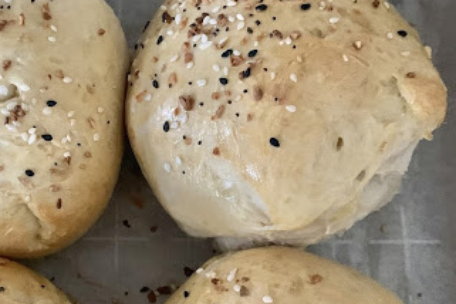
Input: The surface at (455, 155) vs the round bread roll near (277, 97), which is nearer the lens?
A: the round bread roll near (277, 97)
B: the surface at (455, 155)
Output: A: the round bread roll near (277, 97)
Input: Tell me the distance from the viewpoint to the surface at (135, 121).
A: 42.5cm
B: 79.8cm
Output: A: 42.5cm
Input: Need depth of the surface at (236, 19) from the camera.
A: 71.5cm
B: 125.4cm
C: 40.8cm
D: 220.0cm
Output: C: 40.8cm
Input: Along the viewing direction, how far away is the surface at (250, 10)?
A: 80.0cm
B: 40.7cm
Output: B: 40.7cm
